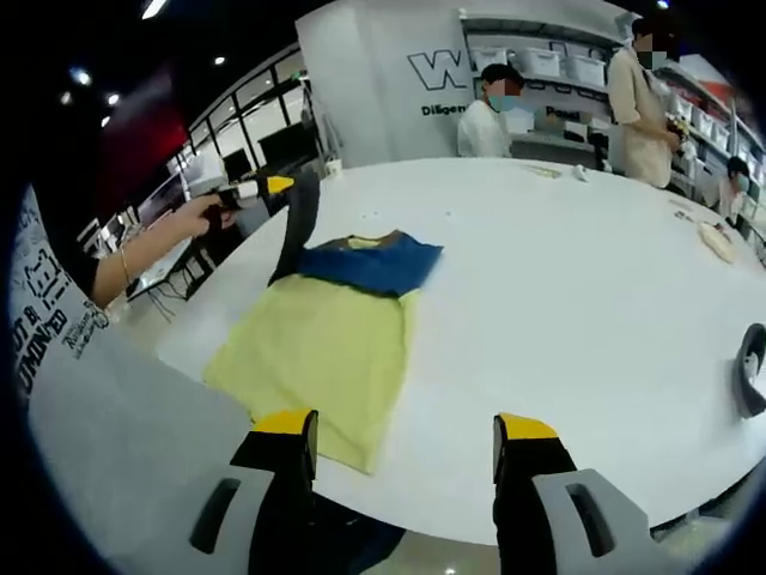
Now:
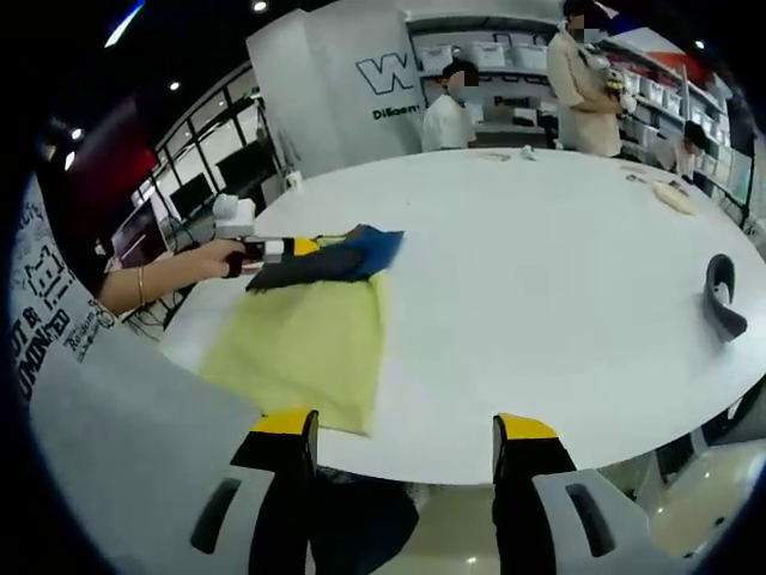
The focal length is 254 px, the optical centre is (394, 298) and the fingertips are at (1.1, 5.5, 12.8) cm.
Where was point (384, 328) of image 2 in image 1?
[407, 354]
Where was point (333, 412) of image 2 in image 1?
[339, 439]
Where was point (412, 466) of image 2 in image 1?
[414, 508]
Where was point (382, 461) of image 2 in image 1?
[384, 503]
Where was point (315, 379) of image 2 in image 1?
[326, 396]
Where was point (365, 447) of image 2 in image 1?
[367, 485]
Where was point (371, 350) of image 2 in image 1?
[390, 377]
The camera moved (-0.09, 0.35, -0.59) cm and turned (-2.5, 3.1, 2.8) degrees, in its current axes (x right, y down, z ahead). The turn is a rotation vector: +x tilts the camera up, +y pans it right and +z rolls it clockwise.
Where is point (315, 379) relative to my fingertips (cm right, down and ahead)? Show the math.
In image 1: (326, 396)
Lens distortion: small
Corrected for the turn = (326, 396) rotated by (2.5, -3.1, -2.8) degrees = (317, 388)
Parallax in y = 388 - 379 = 9 px, too small to triangulate
Depth by eye ≈ 32.6 cm
Right of the camera ≈ -11.0 cm
Down from the camera ≈ 11.1 cm
From the fingertips = (right, down, depth) - fingertips = (-11.0, 11.1, 32.6) - (1.1, 5.5, 12.8) = (-12.1, 5.6, 19.8) cm
Between the fingers? no
